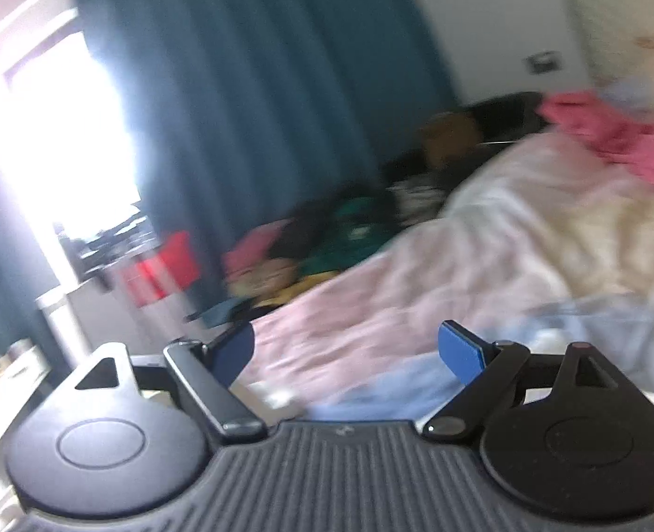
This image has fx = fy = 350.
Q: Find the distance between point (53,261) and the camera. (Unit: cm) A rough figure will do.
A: Around 138cm.
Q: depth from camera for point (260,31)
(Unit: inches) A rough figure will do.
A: It's about 50in away.
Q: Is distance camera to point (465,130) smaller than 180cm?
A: yes
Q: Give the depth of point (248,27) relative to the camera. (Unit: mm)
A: I'd estimate 1250mm.
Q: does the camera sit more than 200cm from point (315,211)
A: no
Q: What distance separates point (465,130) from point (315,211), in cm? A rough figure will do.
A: Around 74cm, point to point.
